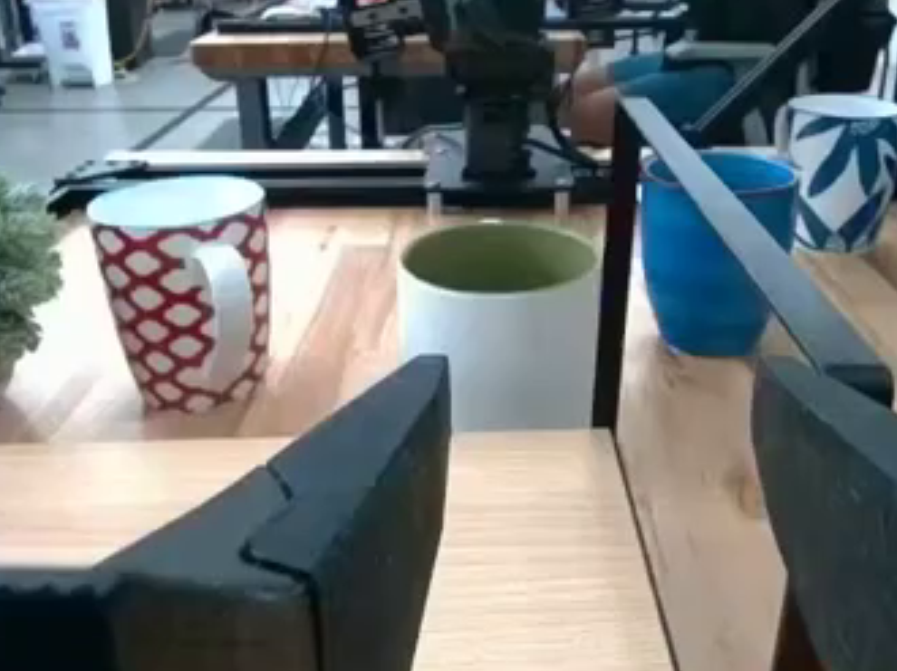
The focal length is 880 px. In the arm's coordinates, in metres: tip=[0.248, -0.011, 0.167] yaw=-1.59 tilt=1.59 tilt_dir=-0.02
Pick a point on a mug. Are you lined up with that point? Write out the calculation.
Mug: pixel (180, 226)
Going straight down, the gripper lands: below the picture
Error right in the picture ≈ -0.172 m
Error up in the picture ≈ 0.286 m
Picture right, in the arm's axes = (cos(yaw), sin(yaw)) = (cos(-1.59), sin(-1.59)) = (-0.019, -1.000)
Picture up, in the arm's axes = (-sin(yaw), cos(yaw)) = (1.000, -0.019)
Move = error right × picture right + error up × picture up = -0.172 × (-0.019, -1.000) + 0.286 × (1.000, -0.019) = (0.289, 0.167) m
Goal = tip + move = (0.248, -0.011) + (0.289, 0.167) = (0.537, 0.156) m
Length of the move = √(0.289² + 0.167²) = 0.334 m
Lined up (within 0.02 m)? 0.334 ≥ 0.02, so no
